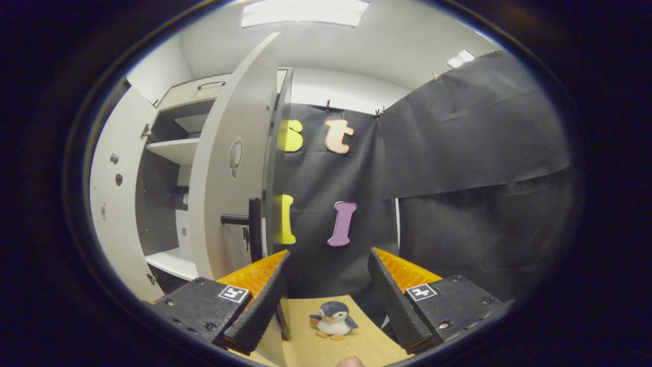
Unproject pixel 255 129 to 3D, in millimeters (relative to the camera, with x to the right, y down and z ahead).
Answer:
(-116, -106, 230)

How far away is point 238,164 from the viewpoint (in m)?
0.172

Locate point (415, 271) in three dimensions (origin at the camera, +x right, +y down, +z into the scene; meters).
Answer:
(0.063, 0.068, 0.089)

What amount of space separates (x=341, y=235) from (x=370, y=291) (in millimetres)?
538

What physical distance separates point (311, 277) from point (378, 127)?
1212mm

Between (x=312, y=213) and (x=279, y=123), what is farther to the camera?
(x=312, y=213)

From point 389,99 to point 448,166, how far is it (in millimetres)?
1114

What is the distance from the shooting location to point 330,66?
1.237 m

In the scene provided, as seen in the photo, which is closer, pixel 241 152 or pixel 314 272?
pixel 241 152

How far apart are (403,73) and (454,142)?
60.21 inches

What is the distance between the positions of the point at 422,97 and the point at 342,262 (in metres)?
1.170

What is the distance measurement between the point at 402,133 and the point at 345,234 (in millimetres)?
735

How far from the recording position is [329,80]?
3.882 feet

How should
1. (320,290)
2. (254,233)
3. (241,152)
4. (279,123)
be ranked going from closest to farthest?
(254,233) → (241,152) → (279,123) → (320,290)

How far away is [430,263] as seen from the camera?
604 mm

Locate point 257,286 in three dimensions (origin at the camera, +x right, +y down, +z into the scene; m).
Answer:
(-0.044, 0.073, 0.080)

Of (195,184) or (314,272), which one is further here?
(314,272)

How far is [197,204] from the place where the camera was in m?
0.090

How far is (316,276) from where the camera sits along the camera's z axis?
84.9 cm

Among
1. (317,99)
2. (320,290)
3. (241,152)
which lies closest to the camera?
(241,152)

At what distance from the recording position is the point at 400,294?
0.067m

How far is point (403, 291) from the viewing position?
7.0cm

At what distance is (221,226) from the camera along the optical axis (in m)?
0.119
